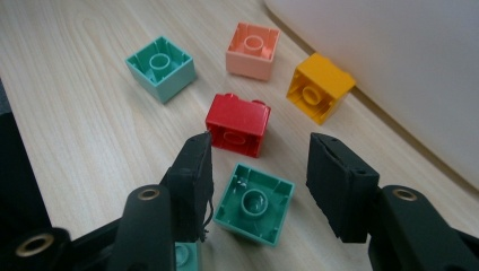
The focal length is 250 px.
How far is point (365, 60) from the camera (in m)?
0.148
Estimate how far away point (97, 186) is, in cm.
14.3
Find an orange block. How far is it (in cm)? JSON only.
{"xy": [321, 84], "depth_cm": 14.1}
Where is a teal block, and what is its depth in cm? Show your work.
Position in the image: (252, 210)
Edge pixels: (224, 193), (285, 215)
Apparent size = √((285 − 224)² + (215 − 193)²) = 65 px
True size ≈ 3.1 cm
Depth = focal length × true size / apparent size = 250 × 3.1 / 65 = 11.9 cm
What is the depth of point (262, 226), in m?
0.119
